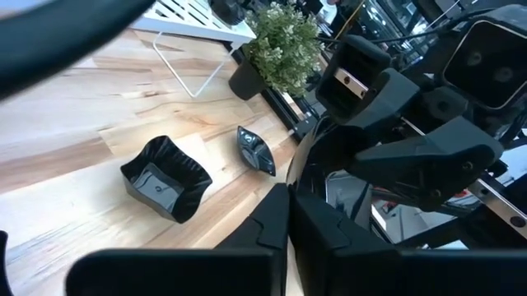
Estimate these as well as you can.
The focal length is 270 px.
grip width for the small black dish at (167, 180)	8.8 cm
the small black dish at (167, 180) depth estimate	33.6 cm
